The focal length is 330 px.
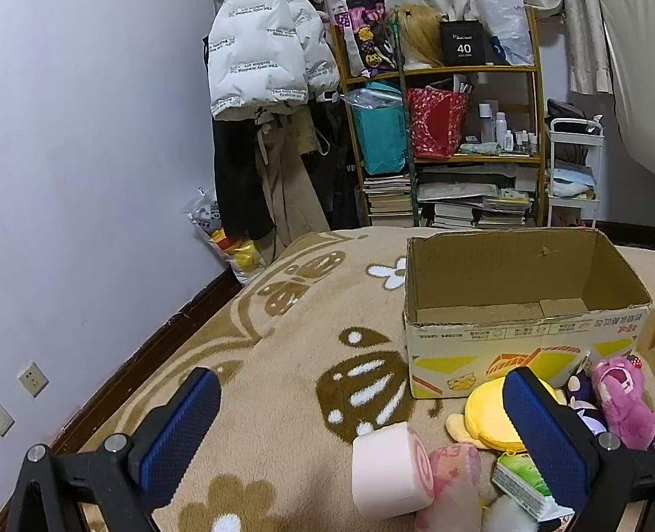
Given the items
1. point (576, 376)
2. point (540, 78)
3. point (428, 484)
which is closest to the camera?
point (428, 484)

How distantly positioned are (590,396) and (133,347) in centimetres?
129.2

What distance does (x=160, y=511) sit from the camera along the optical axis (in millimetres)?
237

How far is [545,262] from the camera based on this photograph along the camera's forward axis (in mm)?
341

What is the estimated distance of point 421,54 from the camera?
0.96 meters

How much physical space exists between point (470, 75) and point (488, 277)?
3.605 feet

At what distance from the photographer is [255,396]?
359 millimetres

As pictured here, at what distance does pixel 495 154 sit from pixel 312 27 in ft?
2.49

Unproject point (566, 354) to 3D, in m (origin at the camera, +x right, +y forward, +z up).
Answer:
(0.216, 0.240, -0.081)

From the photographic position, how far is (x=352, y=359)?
1.232 ft

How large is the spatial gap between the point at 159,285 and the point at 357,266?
2.995 ft

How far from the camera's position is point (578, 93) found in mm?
911

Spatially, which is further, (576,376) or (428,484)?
(576,376)

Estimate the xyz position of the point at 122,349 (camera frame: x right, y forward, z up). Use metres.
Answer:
(-0.750, 1.023, -0.292)

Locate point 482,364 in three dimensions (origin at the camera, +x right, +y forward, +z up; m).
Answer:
(0.137, 0.266, -0.089)

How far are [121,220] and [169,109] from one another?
457mm

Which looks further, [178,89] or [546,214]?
[178,89]

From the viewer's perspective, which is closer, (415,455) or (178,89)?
(415,455)

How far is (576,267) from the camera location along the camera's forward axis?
33.2 centimetres

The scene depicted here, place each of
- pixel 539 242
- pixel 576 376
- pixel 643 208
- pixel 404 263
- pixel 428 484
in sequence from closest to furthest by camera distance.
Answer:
pixel 428 484 → pixel 576 376 → pixel 539 242 → pixel 404 263 → pixel 643 208

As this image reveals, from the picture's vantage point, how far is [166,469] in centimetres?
6.6

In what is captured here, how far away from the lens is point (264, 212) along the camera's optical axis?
122.1 centimetres

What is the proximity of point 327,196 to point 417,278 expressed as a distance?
3.176 feet
